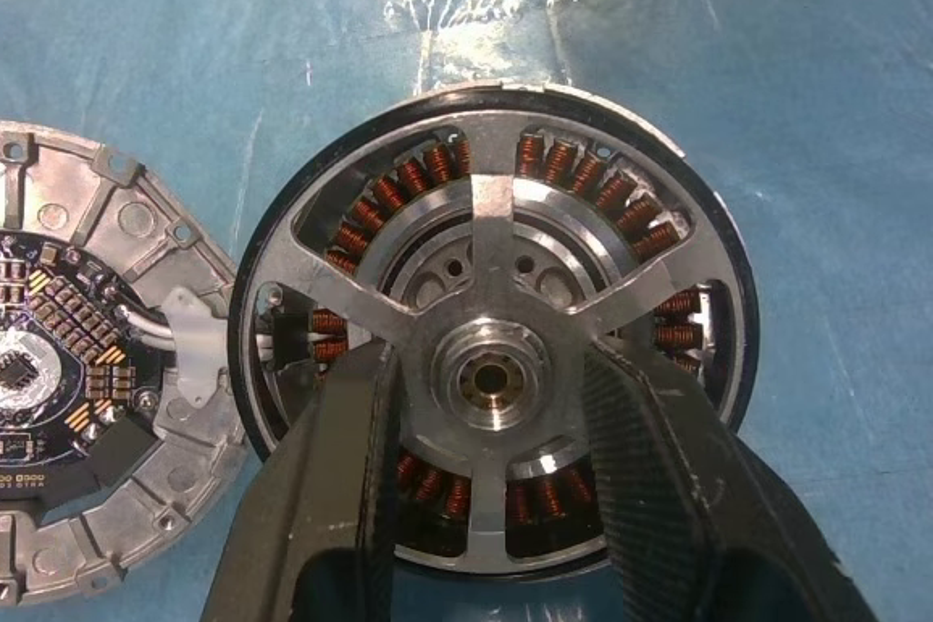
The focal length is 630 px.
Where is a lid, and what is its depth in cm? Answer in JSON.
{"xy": [37, 391], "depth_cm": 12.4}
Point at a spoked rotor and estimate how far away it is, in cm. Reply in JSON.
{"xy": [496, 281], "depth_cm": 10.1}
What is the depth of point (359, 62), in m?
0.24
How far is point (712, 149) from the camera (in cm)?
18.8
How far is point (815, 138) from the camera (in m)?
0.18
